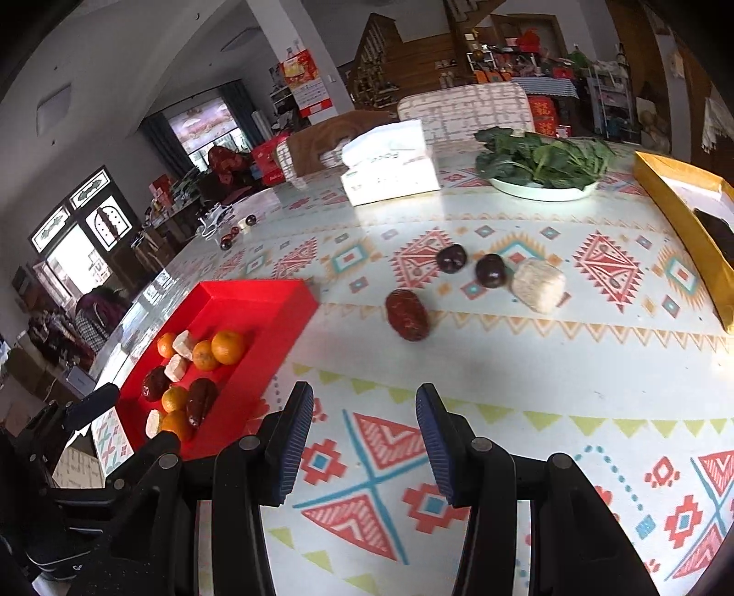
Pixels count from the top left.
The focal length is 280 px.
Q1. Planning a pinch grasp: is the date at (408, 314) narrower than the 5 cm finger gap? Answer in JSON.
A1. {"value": true}

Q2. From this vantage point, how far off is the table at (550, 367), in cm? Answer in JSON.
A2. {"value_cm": 14.9}

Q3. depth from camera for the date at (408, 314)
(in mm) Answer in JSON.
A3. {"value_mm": 195}

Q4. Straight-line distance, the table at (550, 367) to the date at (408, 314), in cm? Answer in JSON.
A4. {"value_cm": 10.5}

